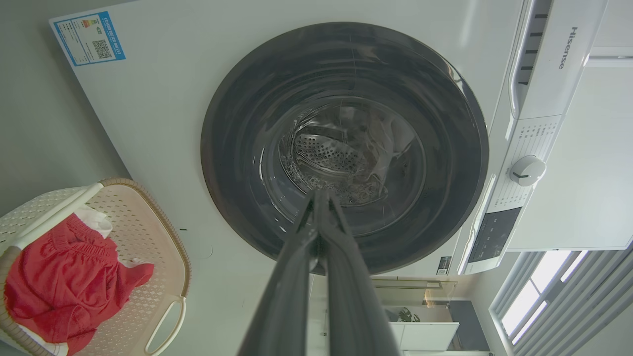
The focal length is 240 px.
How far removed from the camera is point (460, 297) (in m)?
3.109

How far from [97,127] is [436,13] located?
62.2 centimetres

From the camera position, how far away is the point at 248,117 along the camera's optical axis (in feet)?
1.244

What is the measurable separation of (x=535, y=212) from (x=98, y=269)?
33.93 inches

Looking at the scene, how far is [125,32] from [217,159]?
230 mm

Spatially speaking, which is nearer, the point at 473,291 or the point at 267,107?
the point at 267,107

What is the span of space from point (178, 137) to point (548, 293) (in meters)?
3.100

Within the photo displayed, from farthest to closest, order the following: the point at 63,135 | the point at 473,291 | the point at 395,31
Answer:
the point at 473,291, the point at 63,135, the point at 395,31

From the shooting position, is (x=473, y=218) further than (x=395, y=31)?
Yes

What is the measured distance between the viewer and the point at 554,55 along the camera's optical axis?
320 mm

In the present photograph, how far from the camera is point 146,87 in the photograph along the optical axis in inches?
15.33

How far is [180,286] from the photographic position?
496 millimetres

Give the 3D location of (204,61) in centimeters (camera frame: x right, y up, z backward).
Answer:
(-17.0, 19.5, -35.8)

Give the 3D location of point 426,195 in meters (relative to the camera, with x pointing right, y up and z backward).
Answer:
(0.199, -0.010, -0.434)

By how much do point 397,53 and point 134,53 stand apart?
392 mm

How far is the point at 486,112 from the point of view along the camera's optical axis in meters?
0.356

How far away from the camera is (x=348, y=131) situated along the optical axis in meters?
0.433

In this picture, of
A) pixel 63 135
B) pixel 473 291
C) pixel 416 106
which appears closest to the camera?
pixel 416 106

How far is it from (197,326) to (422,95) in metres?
0.894

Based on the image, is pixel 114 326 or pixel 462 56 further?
pixel 114 326

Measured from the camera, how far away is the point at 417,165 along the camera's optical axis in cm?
41.6

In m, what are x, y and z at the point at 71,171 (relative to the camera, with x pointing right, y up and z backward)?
(-0.445, 0.034, -0.418)

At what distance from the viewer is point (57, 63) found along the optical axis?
15.33 inches
